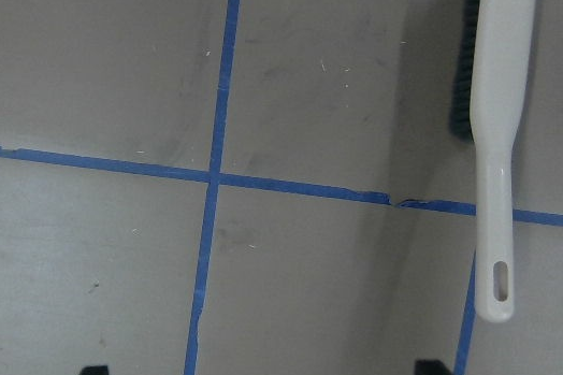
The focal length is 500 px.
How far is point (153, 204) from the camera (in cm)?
43.9
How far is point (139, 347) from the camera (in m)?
0.452
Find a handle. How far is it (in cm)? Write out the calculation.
Position in the image: (494, 274)
Edges: (494, 154), (494, 321)
Apparent size = 321 - 154 = 167 px
Actual size ≈ 12.0 cm
Depth = focal length * actual size / apparent size = 500 * 12.0 / 167 = 35.9 cm
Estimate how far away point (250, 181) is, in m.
0.434
